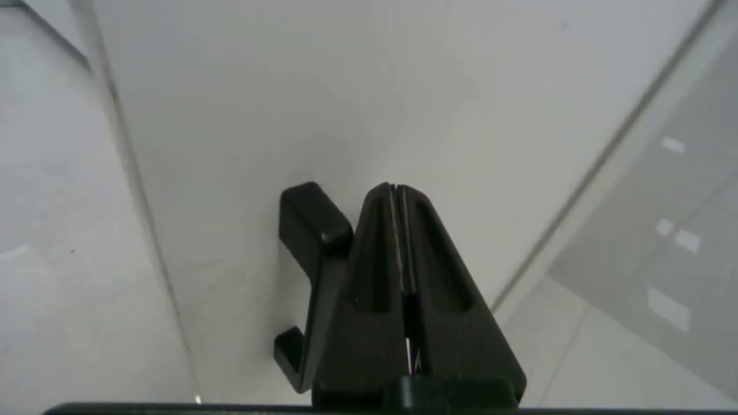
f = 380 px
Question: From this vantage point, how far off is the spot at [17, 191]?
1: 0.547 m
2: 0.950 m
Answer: 2: 0.950 m

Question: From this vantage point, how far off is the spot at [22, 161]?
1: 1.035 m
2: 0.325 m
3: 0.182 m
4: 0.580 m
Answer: 1: 1.035 m

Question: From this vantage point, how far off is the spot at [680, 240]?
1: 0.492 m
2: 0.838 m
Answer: 2: 0.838 m

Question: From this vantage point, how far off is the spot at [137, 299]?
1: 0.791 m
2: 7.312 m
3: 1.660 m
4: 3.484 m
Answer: 1: 0.791 m

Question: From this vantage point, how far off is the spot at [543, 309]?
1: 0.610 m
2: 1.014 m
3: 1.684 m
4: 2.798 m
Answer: 2: 1.014 m

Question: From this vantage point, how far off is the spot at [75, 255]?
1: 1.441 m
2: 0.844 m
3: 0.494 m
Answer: 2: 0.844 m

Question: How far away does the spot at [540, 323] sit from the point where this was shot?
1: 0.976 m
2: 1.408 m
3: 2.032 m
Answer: 1: 0.976 m

